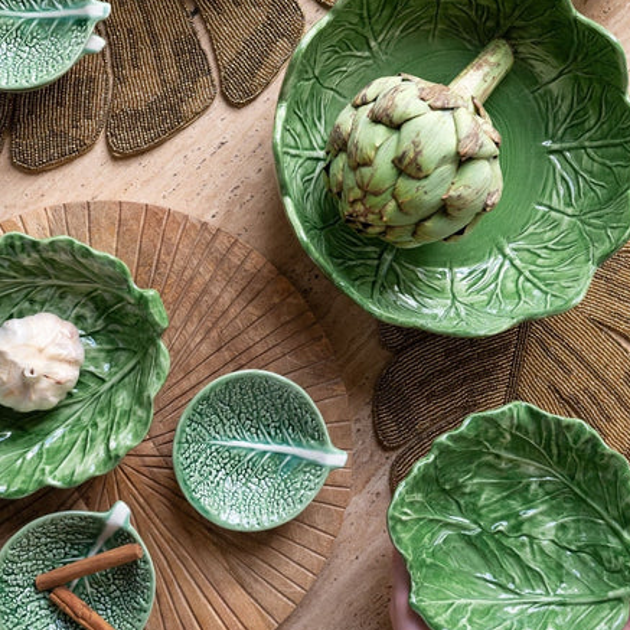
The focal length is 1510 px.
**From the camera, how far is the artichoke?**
about 41.2in

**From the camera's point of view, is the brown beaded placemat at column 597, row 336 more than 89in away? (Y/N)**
N

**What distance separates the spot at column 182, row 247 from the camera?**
about 44.7in

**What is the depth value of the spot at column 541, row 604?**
about 44.2in

